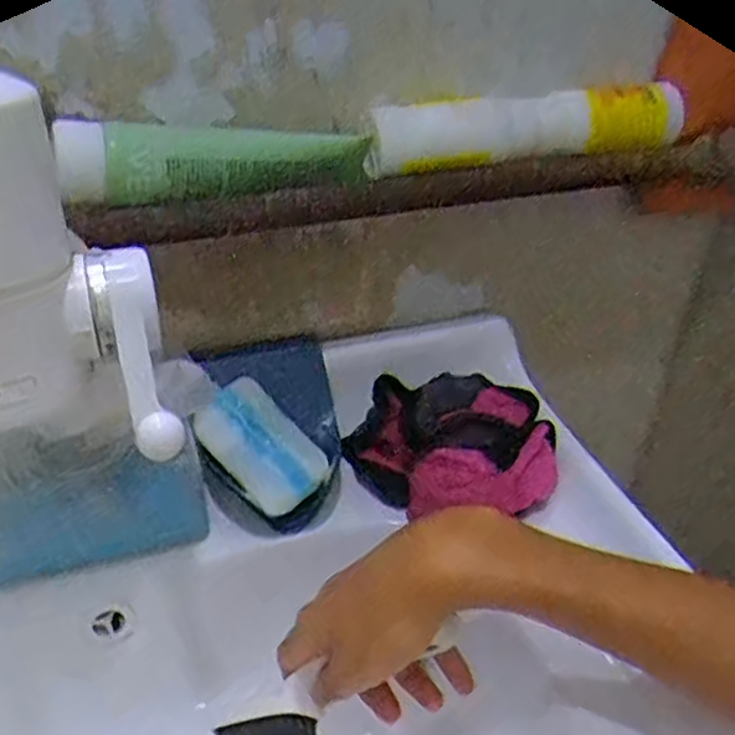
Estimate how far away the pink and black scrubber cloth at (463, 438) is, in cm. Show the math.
Opposite edges: (341, 446), (555, 446)
Physical size ≈ 13.5 cm
Apparent size = 555 − 341 = 214 px
Focal length ≈ 760 px
Depth = focal length × physical size ÷ apparent size = 760 × 13.5 ÷ 214 = 47.9 cm
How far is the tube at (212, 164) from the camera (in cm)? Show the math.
Opposite edges: (56, 158), (363, 174)
Physical size ≈ 16.9 cm
Apparent size = √((363 − 56)² + (174 − 158)²) = 307 px
Depth = focal length × physical size ÷ apparent size = 760 × 16.9 ÷ 307 = 41.8 cm
